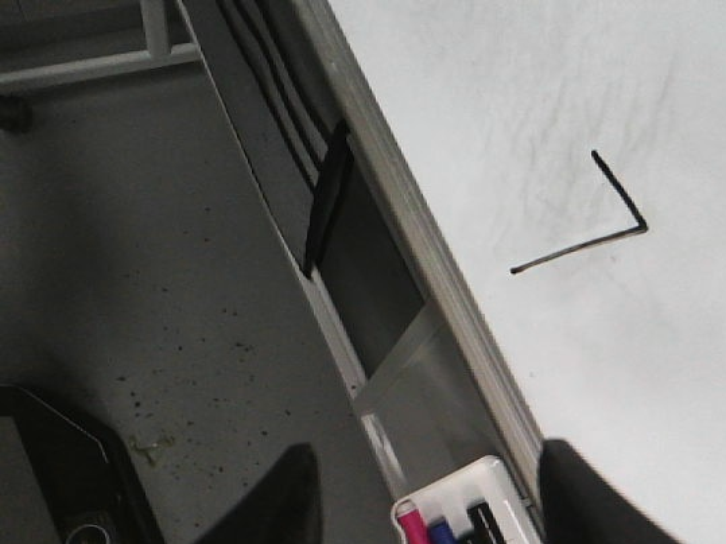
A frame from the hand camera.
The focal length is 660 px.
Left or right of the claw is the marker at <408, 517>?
left
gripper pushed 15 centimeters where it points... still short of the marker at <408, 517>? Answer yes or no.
yes
